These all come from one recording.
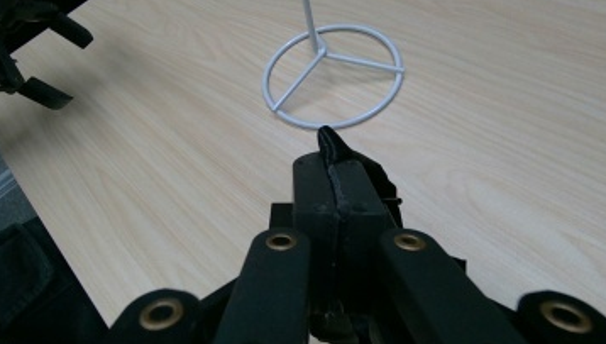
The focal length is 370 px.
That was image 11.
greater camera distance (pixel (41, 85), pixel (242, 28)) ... Pixel (242, 28).
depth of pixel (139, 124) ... 377 millimetres.
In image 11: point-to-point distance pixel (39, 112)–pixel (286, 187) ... 329 millimetres.
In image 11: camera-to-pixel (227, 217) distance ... 298 millimetres.
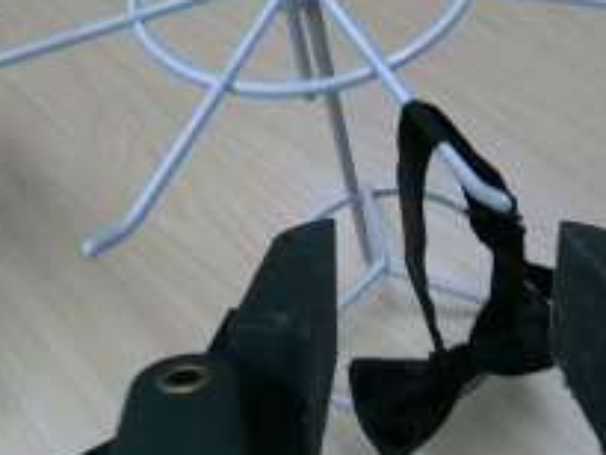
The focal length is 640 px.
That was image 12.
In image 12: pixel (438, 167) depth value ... 385 millimetres.
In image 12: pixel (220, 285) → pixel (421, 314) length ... 115 millimetres.
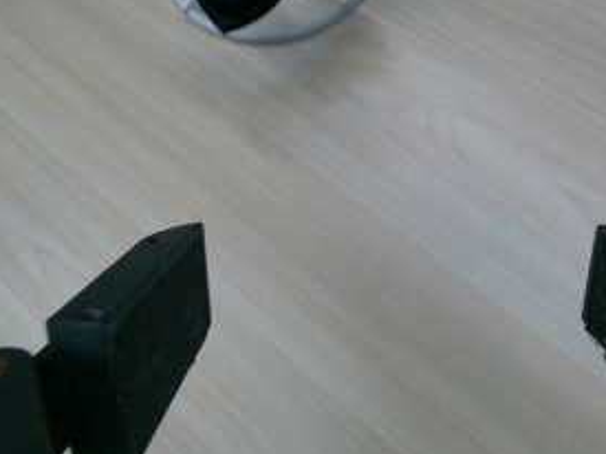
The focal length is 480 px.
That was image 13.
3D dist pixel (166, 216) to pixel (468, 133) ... 163 millimetres.
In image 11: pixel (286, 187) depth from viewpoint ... 302 millimetres.
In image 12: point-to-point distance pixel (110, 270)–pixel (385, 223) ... 163 millimetres.
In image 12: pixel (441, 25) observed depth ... 163 millimetres.
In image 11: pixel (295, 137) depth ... 326 millimetres.
